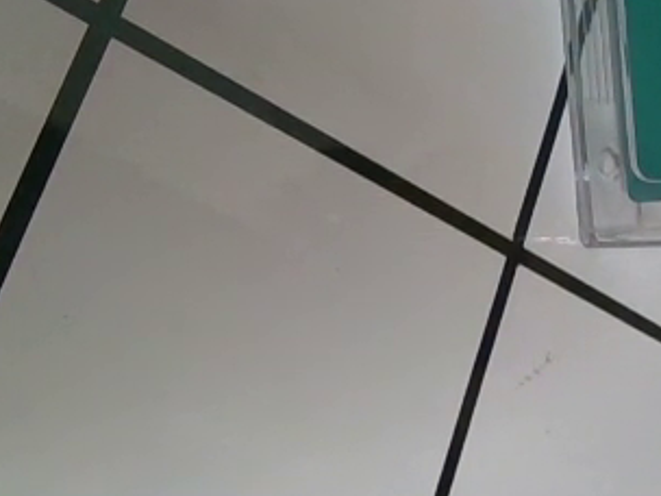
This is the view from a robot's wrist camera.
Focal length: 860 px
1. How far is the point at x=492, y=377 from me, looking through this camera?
Roughly 19 cm.
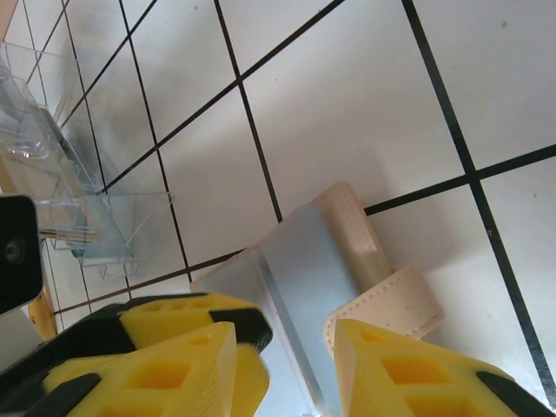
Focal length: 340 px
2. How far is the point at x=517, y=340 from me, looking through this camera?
Roughly 13 cm.
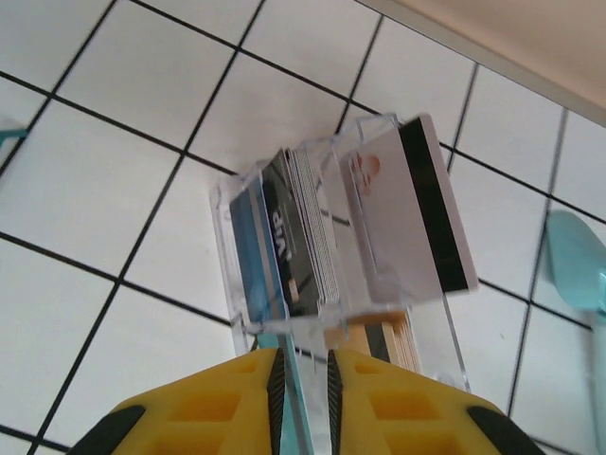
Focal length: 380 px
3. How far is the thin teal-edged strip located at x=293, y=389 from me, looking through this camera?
Roughly 21 cm.
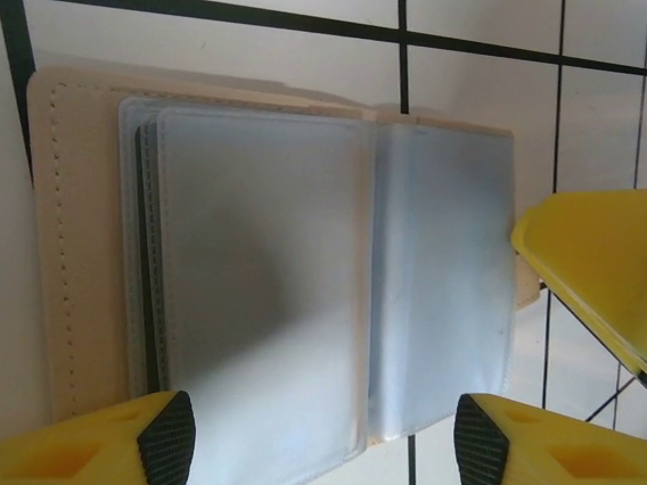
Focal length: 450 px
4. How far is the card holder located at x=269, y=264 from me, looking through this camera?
Roughly 11 cm.
